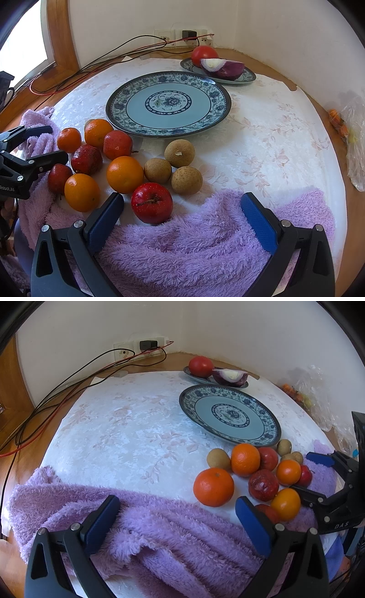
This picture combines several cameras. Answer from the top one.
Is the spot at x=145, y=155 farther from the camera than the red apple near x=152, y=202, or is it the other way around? The spot at x=145, y=155
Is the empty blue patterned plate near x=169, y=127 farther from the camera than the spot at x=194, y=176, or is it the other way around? The empty blue patterned plate near x=169, y=127
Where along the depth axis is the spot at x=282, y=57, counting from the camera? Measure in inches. ~13.5 inches
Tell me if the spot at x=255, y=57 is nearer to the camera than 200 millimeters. Nope
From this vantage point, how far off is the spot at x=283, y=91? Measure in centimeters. ~24.8 centimeters
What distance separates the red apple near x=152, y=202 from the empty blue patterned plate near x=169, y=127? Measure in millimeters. ~94 millimeters
